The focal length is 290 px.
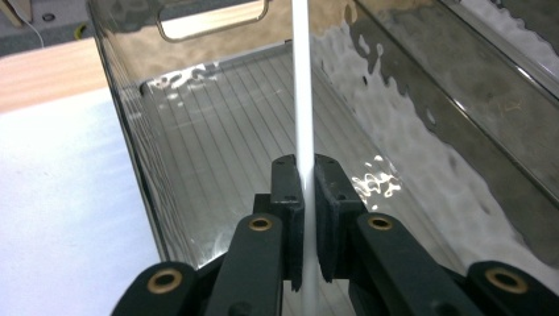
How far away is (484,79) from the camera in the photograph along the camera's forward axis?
6.94 inches

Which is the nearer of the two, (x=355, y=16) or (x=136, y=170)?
(x=136, y=170)

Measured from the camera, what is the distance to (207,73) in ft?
0.794

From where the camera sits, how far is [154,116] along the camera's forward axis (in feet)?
0.713

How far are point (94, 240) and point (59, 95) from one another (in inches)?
5.87

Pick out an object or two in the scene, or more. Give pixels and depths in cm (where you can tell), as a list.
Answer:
- chopstick [302, 84]
- ribbed bin floor [218, 124]: 21.7 cm

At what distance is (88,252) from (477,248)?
228mm

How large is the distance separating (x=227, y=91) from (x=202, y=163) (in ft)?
0.225

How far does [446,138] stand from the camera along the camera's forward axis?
6.16 inches

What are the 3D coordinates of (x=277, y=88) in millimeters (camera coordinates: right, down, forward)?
(-1, -57, 238)

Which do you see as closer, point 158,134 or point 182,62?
point 158,134

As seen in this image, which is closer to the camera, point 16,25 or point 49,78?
point 49,78

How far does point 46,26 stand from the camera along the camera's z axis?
128.4 centimetres

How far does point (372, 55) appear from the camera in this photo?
18.6cm

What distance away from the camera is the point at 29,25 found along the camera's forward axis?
127.2 cm

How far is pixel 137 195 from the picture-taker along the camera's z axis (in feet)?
0.618

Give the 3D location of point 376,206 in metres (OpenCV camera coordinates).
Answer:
(0.066, 0.033, 0.192)

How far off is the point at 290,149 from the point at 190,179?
74mm
